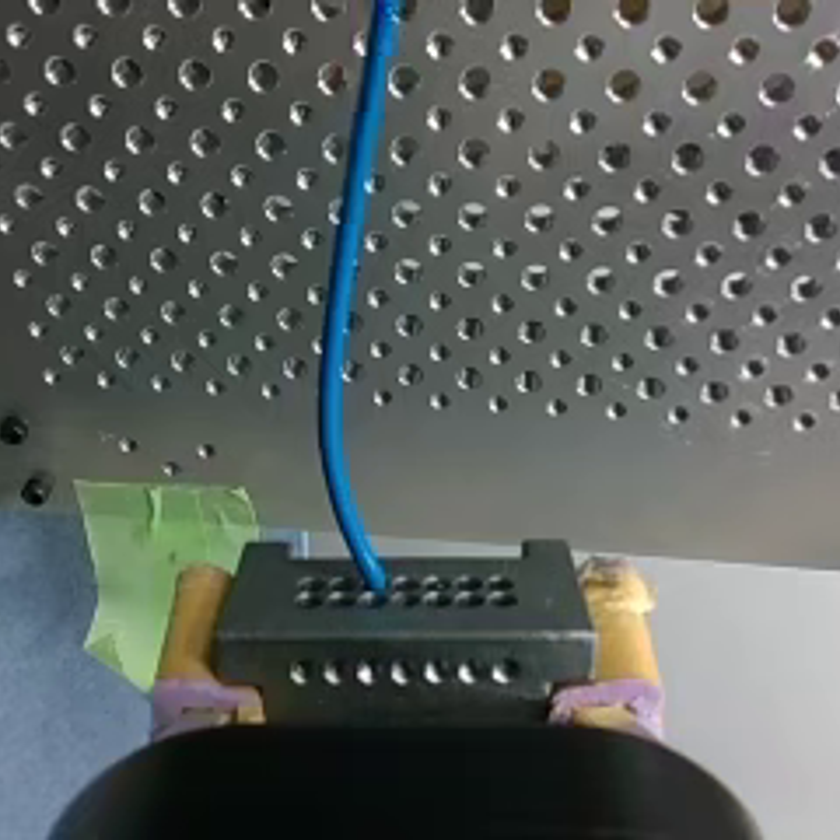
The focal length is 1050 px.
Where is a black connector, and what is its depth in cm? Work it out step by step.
Position in the image: (404, 631)
Endpoints: (218, 635), (592, 630)
Apparent size = sqrt((592 - 218)**2 + (635 - 630)**2) = 374 px
True size ~ 3.8 cm
Distance from the camera = focal length * true size / apparent size = 1050 * 3.8 / 374 = 10.7 cm
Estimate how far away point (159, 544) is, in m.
0.424
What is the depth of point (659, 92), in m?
0.286
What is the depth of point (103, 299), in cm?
35.3
